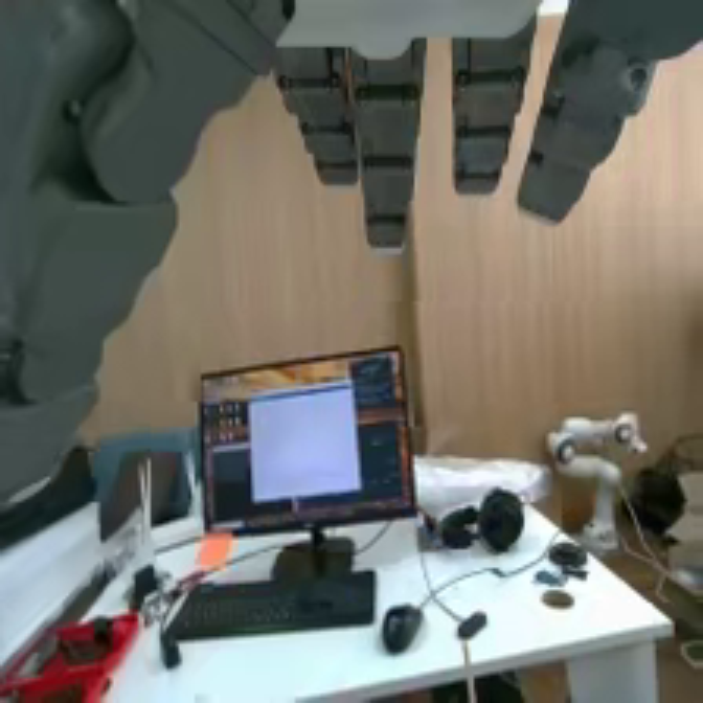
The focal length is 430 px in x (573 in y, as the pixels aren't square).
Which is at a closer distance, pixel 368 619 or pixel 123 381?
pixel 368 619

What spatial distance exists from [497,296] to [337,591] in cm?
203.0

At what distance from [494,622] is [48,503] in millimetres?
1100

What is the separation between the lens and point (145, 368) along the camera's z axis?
2.658 metres

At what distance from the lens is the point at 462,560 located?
101.0cm

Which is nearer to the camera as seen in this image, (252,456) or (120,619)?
(120,619)

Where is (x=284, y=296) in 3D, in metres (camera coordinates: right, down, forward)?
(-0.460, -0.257, 2.751)

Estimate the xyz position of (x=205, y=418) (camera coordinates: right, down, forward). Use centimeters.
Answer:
(-38.6, 13.3, 110.2)

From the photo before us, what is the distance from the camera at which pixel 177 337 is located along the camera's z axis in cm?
268.1

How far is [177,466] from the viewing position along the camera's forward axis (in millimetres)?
2306

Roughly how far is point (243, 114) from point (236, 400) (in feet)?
6.887

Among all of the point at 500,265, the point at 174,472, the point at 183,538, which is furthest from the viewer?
the point at 500,265

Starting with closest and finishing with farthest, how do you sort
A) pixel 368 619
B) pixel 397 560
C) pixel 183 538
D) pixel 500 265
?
pixel 368 619 → pixel 397 560 → pixel 183 538 → pixel 500 265

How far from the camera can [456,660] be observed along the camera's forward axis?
28.57 inches

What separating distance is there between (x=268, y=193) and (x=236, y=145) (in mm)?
301

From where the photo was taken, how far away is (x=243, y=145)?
8.988 ft

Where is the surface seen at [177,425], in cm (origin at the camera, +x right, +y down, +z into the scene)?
(-111.2, 35.3, 266.8)

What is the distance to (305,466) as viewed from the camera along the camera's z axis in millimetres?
1070

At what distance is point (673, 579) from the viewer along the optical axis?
7.608ft

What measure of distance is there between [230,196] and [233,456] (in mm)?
1951

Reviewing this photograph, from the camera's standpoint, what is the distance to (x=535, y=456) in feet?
8.680

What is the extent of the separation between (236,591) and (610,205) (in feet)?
9.610
